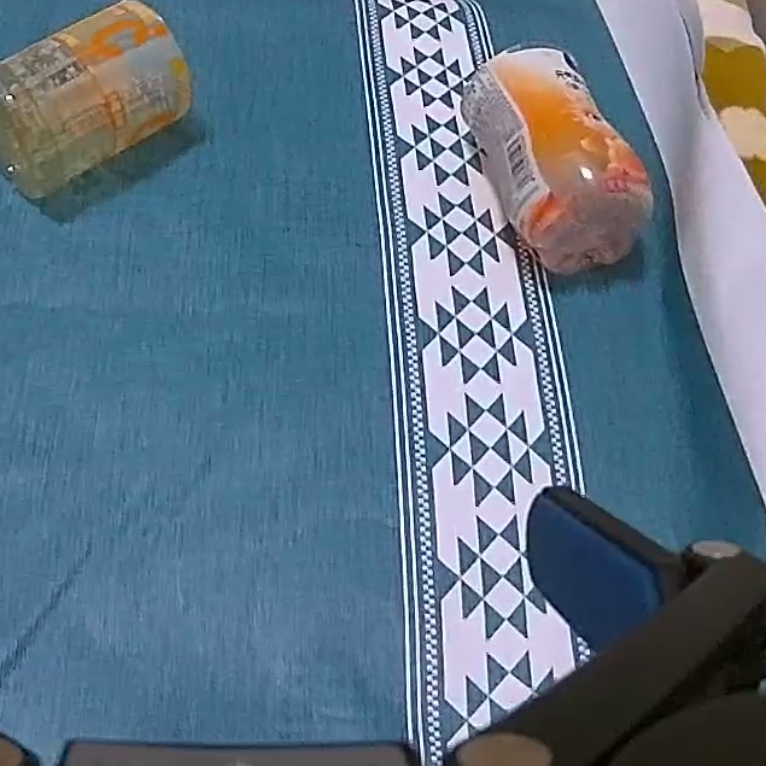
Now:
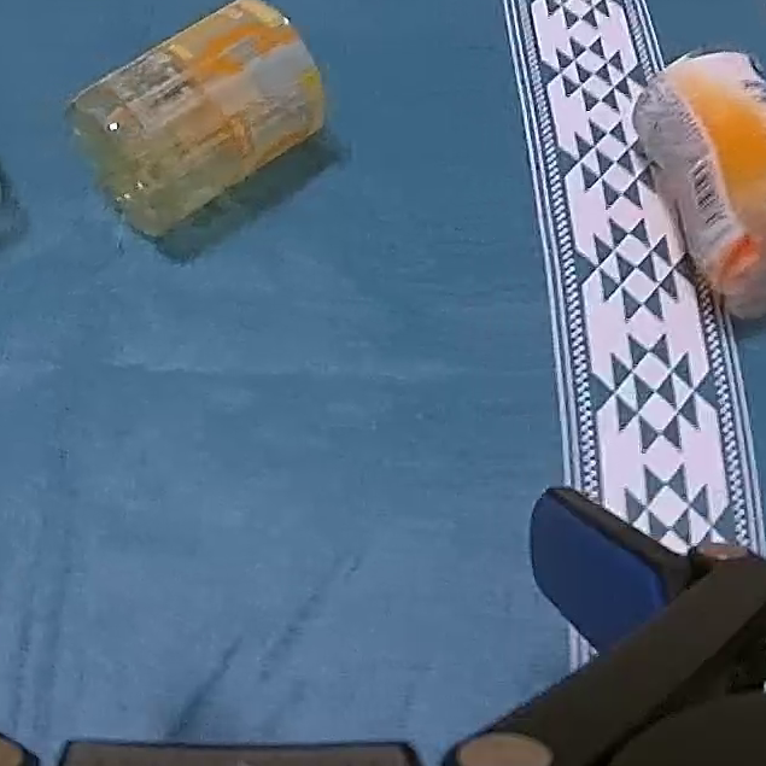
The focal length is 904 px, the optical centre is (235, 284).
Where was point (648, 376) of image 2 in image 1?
[470, 322]
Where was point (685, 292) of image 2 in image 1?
[506, 254]
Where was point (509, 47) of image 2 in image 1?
[359, 55]
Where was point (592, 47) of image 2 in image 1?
[434, 56]
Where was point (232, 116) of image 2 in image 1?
[110, 94]
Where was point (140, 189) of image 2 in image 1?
[30, 156]
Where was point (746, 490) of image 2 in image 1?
[561, 417]
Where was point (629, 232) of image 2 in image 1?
[456, 205]
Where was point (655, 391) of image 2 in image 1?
[476, 333]
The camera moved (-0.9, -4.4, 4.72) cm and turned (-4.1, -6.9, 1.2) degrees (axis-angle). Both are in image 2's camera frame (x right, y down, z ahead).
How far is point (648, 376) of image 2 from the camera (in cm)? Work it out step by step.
Same point in image 1: (470, 322)
Lens distortion: too large to triangulate
Depth by eye ≈ 28.8 cm
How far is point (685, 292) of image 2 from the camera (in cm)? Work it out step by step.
Same point in image 1: (506, 254)
Lens distortion: too large to triangulate
Depth by eye ≈ 30.3 cm
